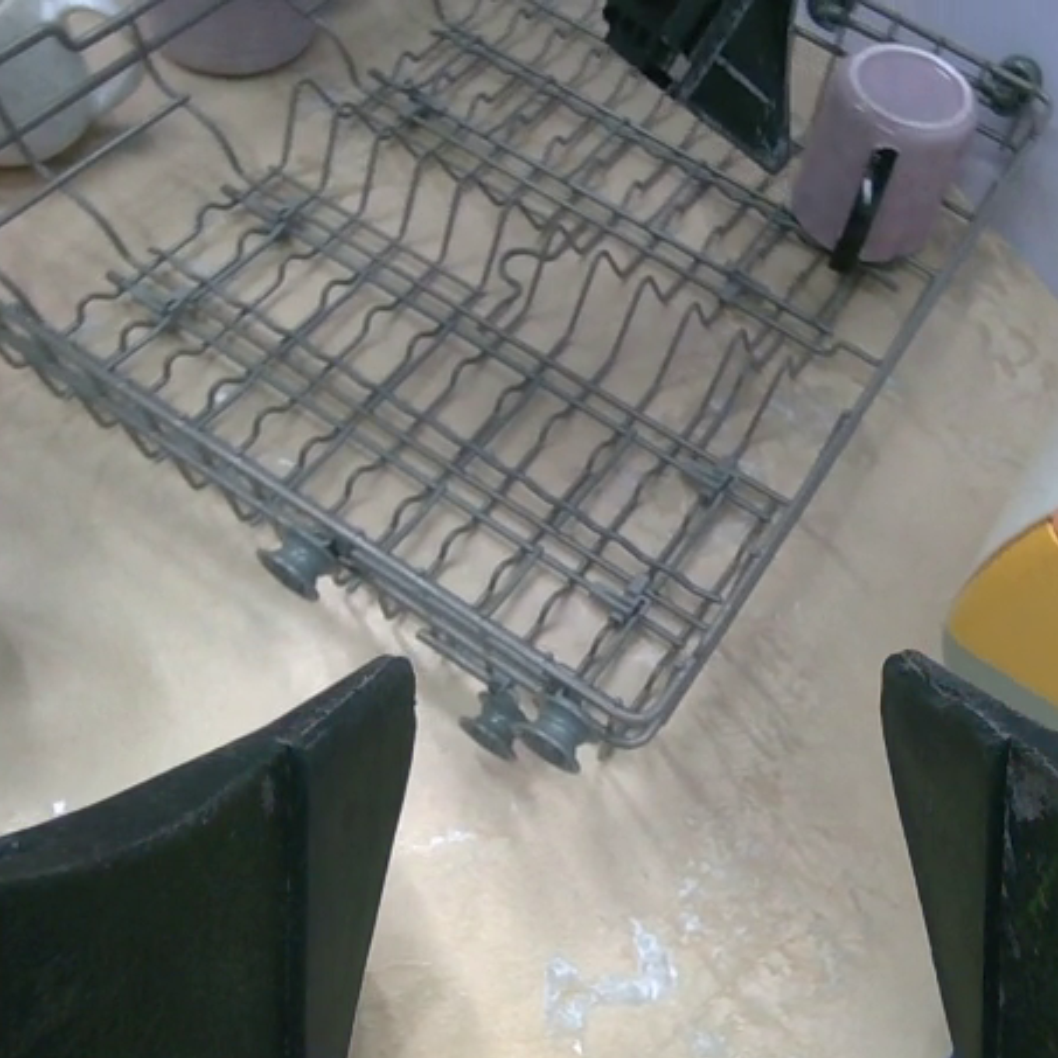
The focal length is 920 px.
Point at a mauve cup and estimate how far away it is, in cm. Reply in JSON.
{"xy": [895, 117], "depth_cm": 47.9}
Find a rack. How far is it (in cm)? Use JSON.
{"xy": [521, 367], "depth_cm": 49.7}
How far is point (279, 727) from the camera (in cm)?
11.1
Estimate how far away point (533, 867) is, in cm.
39.3
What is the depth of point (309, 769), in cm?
10.4
